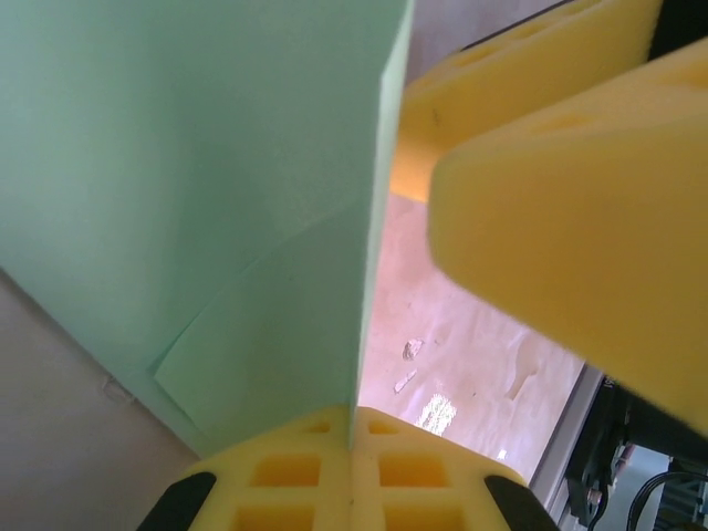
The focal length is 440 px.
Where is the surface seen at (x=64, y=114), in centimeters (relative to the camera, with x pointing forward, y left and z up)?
(6.1, 4.0, 2.2)

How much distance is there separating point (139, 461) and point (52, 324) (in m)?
0.029

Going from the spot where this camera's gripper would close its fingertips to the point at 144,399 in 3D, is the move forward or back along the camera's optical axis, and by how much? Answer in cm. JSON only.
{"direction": "back", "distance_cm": 1.9}

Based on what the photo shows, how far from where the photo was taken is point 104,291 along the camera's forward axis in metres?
0.068

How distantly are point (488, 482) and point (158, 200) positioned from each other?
0.220ft

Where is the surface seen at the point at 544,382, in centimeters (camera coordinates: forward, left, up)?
(22.9, -10.5, -6.0)

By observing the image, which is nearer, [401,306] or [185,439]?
[185,439]

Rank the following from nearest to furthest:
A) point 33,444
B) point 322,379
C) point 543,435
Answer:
point 33,444 → point 322,379 → point 543,435

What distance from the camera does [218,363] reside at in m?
0.084

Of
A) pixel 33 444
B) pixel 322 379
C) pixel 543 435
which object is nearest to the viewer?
pixel 33 444

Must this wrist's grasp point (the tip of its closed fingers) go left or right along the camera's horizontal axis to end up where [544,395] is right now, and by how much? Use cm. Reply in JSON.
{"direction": "right", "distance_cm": 10.5}

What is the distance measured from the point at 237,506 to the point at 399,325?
0.077 m

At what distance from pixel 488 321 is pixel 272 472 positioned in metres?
0.120

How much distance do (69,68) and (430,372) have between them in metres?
0.123

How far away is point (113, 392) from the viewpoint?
0.233ft

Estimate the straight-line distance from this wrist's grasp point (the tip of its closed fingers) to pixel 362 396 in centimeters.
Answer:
2.5

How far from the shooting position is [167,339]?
0.077 meters

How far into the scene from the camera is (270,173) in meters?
0.087

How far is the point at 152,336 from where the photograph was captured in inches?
2.94

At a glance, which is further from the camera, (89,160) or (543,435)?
(543,435)

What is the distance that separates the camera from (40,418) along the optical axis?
0.210ft

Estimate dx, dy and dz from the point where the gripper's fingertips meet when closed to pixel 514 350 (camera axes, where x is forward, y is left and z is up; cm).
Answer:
(9.9, -7.4, -0.2)

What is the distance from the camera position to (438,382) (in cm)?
14.7

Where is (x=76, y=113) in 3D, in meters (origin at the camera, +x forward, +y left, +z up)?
(0.062, 0.039, 0.023)

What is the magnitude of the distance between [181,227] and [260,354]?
30mm

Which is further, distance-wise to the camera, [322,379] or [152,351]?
[322,379]

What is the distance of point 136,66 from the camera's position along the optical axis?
6.7 cm
